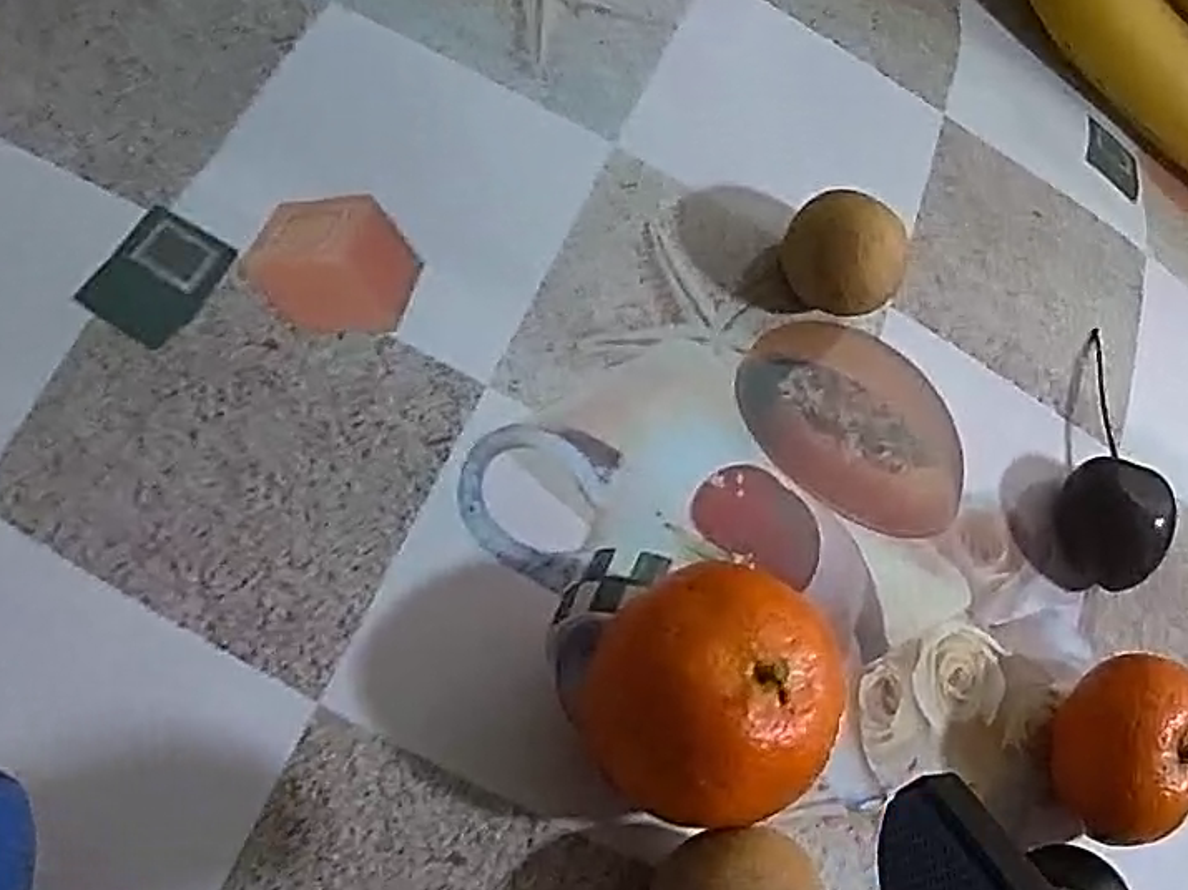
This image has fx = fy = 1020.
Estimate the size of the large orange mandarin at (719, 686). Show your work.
Physical size ≈ 3.9 cm
Endpoints: (655, 816), (774, 578)
Apparent size = sqrt((774 - 655)^2 + (816 - 578)^2) = 266 px
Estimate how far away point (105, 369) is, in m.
0.169
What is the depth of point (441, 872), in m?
0.153
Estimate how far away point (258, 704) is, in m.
0.157
